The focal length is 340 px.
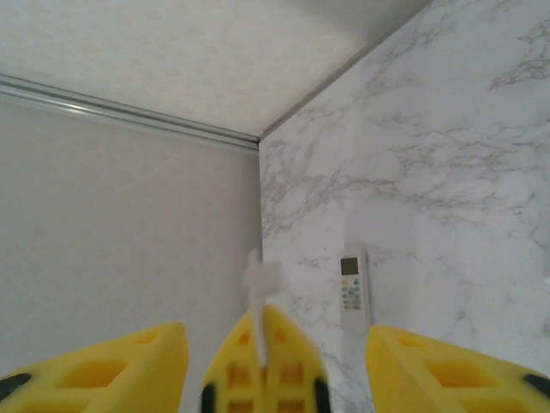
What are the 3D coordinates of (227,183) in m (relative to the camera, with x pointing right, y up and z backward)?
(-0.124, 0.060, -0.880)

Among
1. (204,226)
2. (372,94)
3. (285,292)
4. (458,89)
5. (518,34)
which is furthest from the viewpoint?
(204,226)

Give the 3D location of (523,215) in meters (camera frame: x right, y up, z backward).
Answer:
(0.263, -0.009, -0.355)

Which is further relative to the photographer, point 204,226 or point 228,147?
point 228,147

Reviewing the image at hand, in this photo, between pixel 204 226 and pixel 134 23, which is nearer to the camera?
pixel 134 23

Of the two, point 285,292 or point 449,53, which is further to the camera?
point 285,292

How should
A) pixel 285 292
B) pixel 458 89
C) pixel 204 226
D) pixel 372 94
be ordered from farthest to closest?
pixel 204 226 > pixel 285 292 > pixel 372 94 > pixel 458 89

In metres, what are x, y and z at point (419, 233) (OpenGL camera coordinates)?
(0.196, -0.036, -0.459)

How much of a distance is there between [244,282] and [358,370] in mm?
379

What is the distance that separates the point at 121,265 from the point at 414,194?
570 mm

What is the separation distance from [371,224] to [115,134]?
58.3cm

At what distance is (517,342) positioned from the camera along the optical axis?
0.347m

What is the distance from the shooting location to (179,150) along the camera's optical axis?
0.830m

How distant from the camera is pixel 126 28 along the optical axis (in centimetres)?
52.9

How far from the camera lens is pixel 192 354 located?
72.3 cm

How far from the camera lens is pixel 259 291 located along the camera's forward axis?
150mm

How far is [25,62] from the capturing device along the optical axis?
59.9cm

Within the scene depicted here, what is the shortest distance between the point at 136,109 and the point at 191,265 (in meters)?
0.375

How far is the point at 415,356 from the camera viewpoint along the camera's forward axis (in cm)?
7.0

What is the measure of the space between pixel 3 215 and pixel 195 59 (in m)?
0.445

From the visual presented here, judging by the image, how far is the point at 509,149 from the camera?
1.227 feet

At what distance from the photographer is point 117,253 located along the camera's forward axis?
2.276 ft

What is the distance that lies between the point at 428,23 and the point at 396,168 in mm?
209
